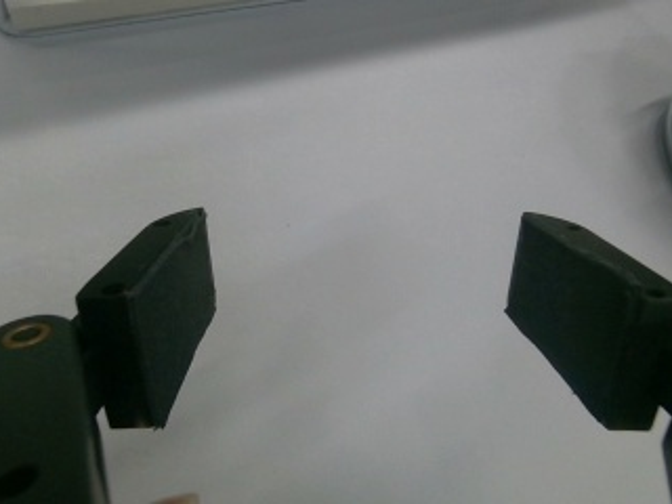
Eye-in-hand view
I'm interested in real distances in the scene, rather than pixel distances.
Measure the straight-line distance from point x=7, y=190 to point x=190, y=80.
8.3 centimeters
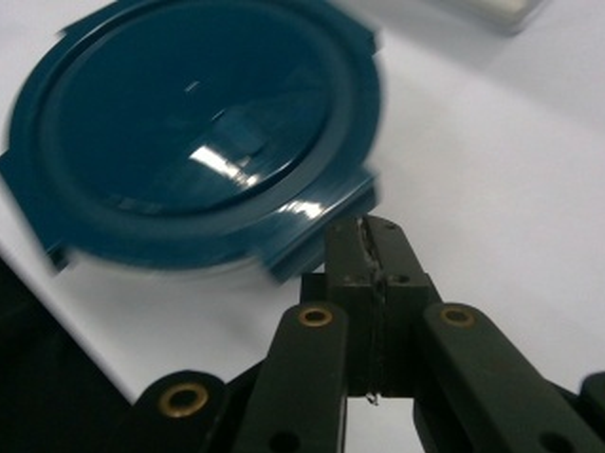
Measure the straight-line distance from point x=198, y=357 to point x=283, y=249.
8.1 centimeters
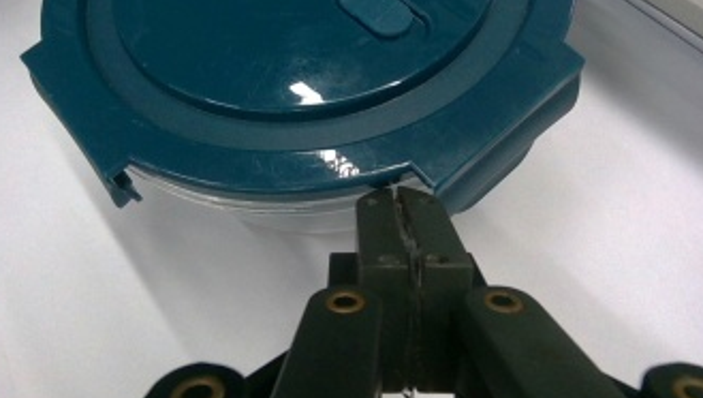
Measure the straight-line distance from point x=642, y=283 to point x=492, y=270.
4.9 centimeters
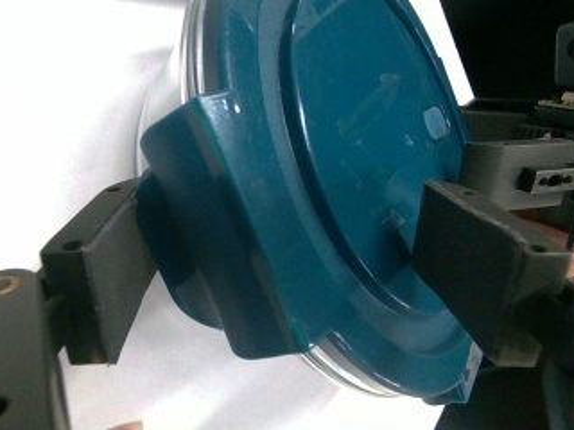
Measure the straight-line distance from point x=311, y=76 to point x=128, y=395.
10.1 centimeters
